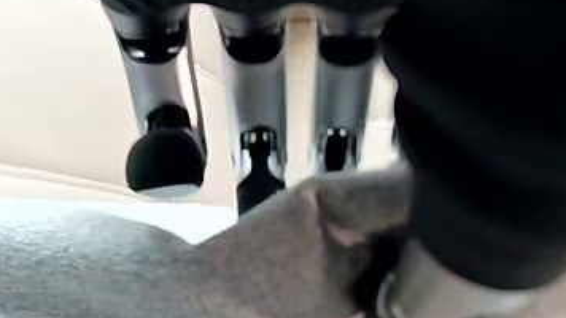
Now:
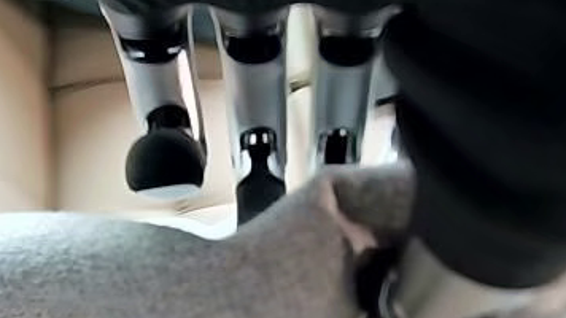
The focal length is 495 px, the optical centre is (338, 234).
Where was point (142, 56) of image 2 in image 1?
on the gripper
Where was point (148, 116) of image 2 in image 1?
on the gripper
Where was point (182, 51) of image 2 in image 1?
on the gripper
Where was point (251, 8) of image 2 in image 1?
on the gripper
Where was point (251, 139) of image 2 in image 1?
on the gripper
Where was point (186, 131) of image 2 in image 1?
on the gripper
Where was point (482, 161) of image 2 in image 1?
on the gripper
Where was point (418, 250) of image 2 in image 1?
on the gripper
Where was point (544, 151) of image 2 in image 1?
on the gripper
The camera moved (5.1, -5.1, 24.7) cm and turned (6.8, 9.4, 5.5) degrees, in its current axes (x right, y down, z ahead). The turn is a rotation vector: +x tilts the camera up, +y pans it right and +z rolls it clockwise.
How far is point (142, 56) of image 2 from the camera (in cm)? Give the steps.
In image 1: it moves with the camera, so can't triangulate
Depth by eye ≈ 12.3 cm
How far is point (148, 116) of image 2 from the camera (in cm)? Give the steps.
In image 1: it moves with the camera, so can't triangulate
Depth by eye ≈ 13.7 cm
